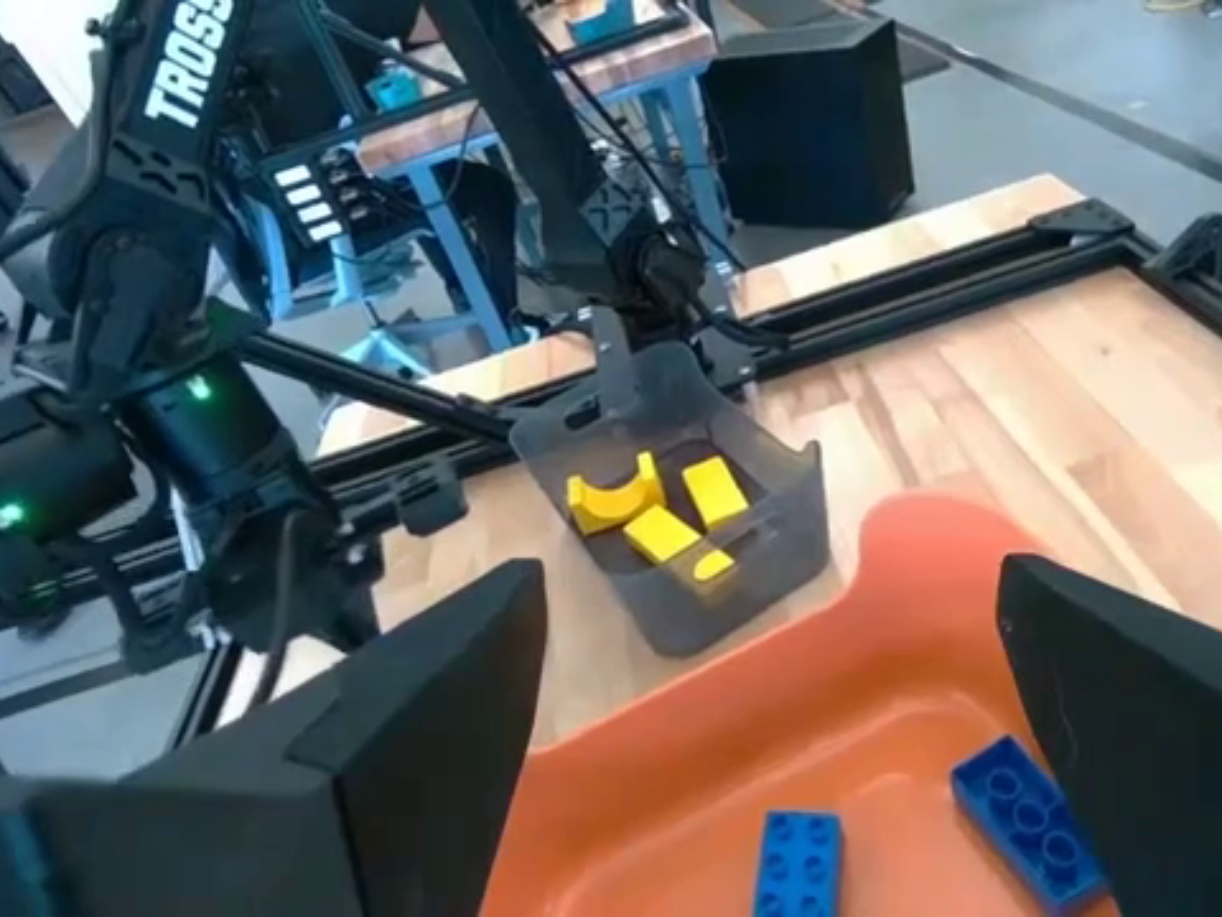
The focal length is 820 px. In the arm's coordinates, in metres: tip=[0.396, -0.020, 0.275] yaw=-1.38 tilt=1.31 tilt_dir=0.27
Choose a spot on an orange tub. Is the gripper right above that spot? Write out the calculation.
Orange tub: at (828, 722)
Going straight down, the gripper lands: below the image
Error right in the image ≈ -0.026 m
Error up in the image ≈ 0.166 m
Image right, in the arm's axes = (cos(yaw), sin(yaw)) = (cos(-1.38), sin(-1.38)) = (0.190, -0.982)
Image up, in the arm's axes = (-sin(yaw), cos(yaw)) = (0.982, 0.190)
Move = error right × image right + error up × image up = -0.026 × (0.190, -0.982) + 0.166 × (0.982, 0.190) = (0.158, 0.057) m
New position = tip + move = (0.396, -0.020) + (0.158, 0.057) = (0.554, 0.037) m
Distance to move = √(0.158² + 0.057²) = 0.168 m
Lined up (within 0.02 m)? 0.168 ≥ 0.02, so no
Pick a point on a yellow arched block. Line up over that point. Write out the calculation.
Yellow arched block: at (602, 508)
Going straight down, the gripper lands: below the image
Error right in the image ≈ -0.155 m
Error up in the image ≈ 0.344 m
Image right, in the arm's axes = (cos(yaw), sin(yaw)) = (cos(-1.38), sin(-1.38)) = (0.190, -0.982)
Image up, in the arm's axes = (-sin(yaw), cos(yaw)) = (0.982, 0.190)
Move = error right × image right + error up × image up = -0.155 × (0.190, -0.982) + 0.344 × (0.982, 0.190) = (0.308, 0.218) m
New position = tip + move = (0.396, -0.020) + (0.308, 0.218) = (0.704, 0.198) m
Distance to move = √(0.308² + 0.218²) = 0.377 m
Already lined up (within 0.02 m)? 0.377 ≥ 0.02, so no
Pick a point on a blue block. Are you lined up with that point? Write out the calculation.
Blue block: at (800, 854)
Going straight down, the gripper lands: below the image
Error right in the image ≈ -0.045 m
Error up in the image ≈ 0.103 m
Image right, in the arm's axes = (cos(yaw), sin(yaw)) = (cos(-1.38), sin(-1.38)) = (0.190, -0.982)
Image up, in the arm's axes = (-sin(yaw), cos(yaw)) = (0.982, 0.190)
Move = error right × image right + error up × image up = -0.045 × (0.190, -0.982) + 0.103 × (0.982, 0.190) = (0.093, 0.064) m
New position = tip + move = (0.396, -0.020) + (0.093, 0.064) = (0.489, 0.044) m
Distance to move = √(0.093² + 0.064²) = 0.113 m
Lined up (within 0.02 m)? 0.113 ≥ 0.02, so no
